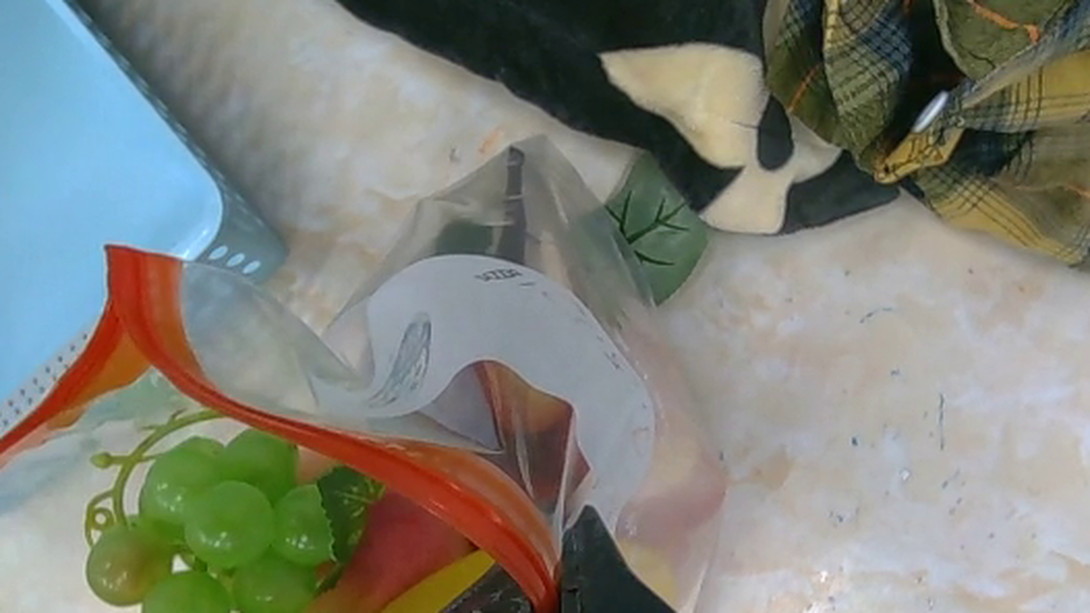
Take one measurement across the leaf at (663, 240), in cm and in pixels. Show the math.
Physical size ≈ 5.2 cm
Edges: (621, 187), (689, 273)
Apparent size = √((689 − 621)² + (273 − 187)²) = 110 px
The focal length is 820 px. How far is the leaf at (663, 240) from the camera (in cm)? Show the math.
Distance from the camera = focal length × physical size ÷ apparent size = 820 × 5.2 ÷ 110 = 38.8 cm
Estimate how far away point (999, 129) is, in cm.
27.3
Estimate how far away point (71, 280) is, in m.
0.391
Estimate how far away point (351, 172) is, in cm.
38.7
